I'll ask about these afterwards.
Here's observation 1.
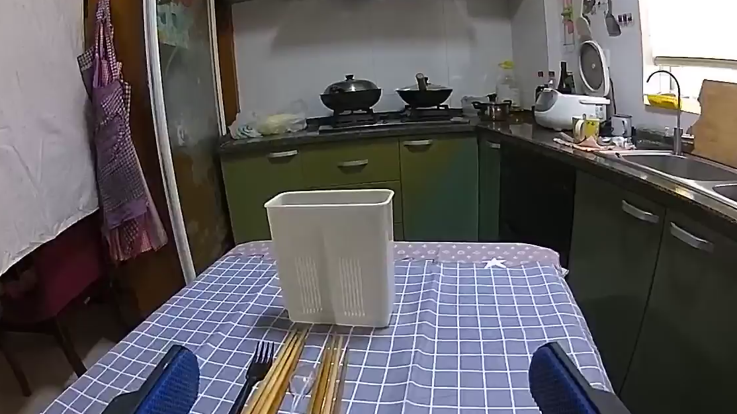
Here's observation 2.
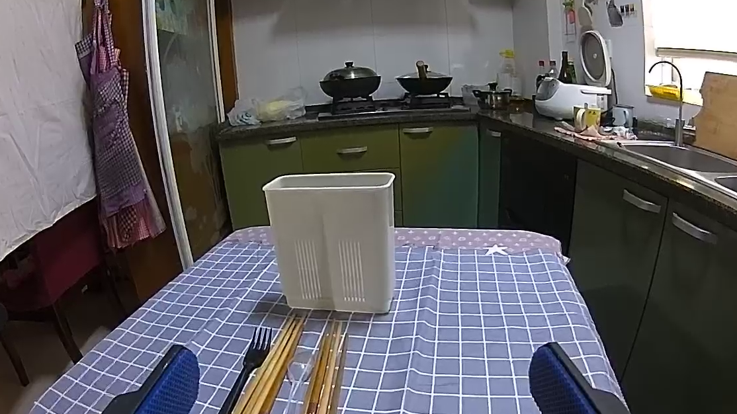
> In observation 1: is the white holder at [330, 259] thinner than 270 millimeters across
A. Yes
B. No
A
